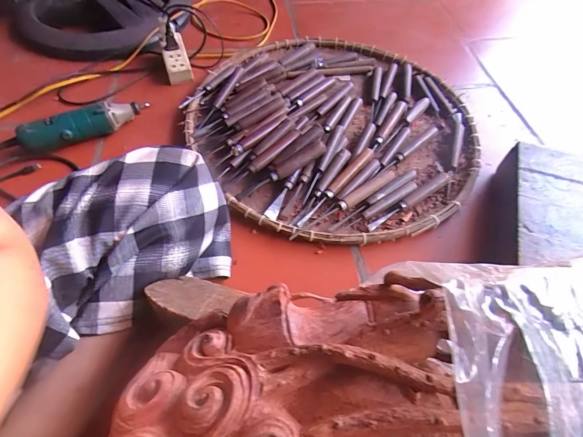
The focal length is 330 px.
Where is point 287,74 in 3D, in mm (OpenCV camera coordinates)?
(-8, -296, 681)

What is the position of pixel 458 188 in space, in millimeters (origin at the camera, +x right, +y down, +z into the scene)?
(274, -50, 544)

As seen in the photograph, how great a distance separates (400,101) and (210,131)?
0.365m

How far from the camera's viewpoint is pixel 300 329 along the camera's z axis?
0.234 m

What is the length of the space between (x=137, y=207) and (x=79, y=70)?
0.523 m

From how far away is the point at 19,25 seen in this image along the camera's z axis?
2.358 ft

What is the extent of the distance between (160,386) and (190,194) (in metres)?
0.219

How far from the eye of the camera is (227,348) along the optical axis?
238 millimetres

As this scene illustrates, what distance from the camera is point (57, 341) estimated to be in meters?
0.307

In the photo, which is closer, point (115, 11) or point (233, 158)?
point (233, 158)

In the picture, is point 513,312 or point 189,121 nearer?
point 513,312

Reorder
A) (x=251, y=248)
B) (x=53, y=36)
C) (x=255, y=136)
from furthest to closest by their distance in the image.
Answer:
(x=53, y=36) → (x=255, y=136) → (x=251, y=248)

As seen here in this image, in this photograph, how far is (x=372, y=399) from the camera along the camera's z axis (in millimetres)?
190

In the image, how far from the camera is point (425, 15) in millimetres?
859

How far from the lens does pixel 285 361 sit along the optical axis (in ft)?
0.688

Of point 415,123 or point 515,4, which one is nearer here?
point 415,123

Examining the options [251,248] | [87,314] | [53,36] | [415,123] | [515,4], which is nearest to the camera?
[87,314]

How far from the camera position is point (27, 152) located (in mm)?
550

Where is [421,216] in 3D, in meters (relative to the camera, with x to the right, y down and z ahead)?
(0.203, -0.003, 0.517)

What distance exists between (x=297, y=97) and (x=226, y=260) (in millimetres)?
374

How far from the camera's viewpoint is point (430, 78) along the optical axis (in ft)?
2.209

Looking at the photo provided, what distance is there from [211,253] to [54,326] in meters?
0.200

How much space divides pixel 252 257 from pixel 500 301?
36.3 cm
